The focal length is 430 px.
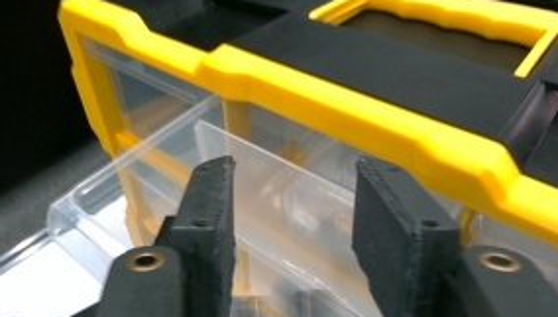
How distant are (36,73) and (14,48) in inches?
4.32

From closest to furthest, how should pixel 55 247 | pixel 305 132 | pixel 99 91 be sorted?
pixel 305 132 < pixel 99 91 < pixel 55 247

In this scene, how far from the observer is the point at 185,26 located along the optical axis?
242 mm

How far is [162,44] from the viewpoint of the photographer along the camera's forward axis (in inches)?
8.77

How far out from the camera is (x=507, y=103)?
161 millimetres

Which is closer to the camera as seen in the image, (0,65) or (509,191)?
(509,191)

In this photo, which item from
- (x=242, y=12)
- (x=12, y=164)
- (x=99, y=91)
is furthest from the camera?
(x=12, y=164)

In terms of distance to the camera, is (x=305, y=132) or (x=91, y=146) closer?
(x=305, y=132)

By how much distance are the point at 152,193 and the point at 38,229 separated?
1429mm

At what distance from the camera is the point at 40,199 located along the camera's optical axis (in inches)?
58.65

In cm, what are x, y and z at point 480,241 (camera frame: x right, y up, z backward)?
(6.9, -2.9, -15.0)

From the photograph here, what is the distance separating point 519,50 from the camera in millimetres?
222

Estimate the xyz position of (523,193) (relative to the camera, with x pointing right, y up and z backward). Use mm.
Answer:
(75, -11, -135)

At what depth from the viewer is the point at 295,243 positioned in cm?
20.0

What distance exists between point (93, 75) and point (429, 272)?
0.267 m

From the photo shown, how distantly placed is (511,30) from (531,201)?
128 mm

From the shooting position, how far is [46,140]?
146.7cm

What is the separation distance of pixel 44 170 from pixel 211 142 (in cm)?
156.0

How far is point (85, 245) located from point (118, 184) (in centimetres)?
3.2

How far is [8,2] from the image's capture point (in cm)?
115.8

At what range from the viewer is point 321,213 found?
17.7cm

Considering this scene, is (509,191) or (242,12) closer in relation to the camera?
(509,191)

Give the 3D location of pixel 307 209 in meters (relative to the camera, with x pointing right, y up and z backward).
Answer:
(0.012, -0.022, -0.180)
